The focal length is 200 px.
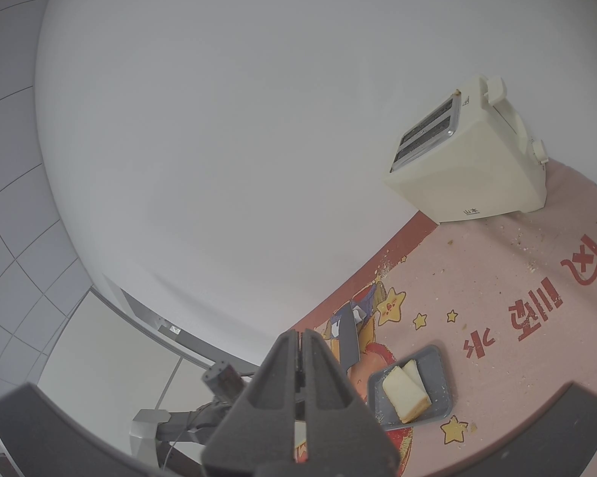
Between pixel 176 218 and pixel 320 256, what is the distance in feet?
1.747

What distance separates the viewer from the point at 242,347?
1.320 meters

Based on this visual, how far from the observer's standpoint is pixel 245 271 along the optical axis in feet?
2.427

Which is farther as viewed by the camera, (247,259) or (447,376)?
(247,259)

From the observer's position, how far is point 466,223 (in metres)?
0.280

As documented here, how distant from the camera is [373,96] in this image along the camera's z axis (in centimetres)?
31.7

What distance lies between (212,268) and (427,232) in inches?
30.38

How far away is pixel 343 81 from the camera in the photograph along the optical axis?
1.027 feet

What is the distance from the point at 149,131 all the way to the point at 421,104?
714 millimetres

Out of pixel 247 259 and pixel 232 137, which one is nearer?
pixel 232 137

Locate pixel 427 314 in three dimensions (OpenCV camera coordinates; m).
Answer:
(0.217, 0.130, 0.283)

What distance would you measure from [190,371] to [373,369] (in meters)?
0.833

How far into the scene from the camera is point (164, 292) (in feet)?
3.673

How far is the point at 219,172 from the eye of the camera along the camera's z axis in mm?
503

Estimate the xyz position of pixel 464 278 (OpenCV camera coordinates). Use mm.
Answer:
(256, 65, 244)

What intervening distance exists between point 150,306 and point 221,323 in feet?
2.829

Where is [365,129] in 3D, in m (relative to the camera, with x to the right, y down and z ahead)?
(0.139, -0.227, 0.361)

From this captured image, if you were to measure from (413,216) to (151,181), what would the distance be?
2.713ft

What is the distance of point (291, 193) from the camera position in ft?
1.621

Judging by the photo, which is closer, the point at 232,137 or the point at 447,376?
the point at 447,376

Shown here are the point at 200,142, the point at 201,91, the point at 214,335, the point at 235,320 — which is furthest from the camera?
the point at 214,335

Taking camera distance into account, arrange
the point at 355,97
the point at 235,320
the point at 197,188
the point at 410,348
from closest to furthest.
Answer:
1. the point at 410,348
2. the point at 355,97
3. the point at 197,188
4. the point at 235,320

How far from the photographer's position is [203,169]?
1.661ft
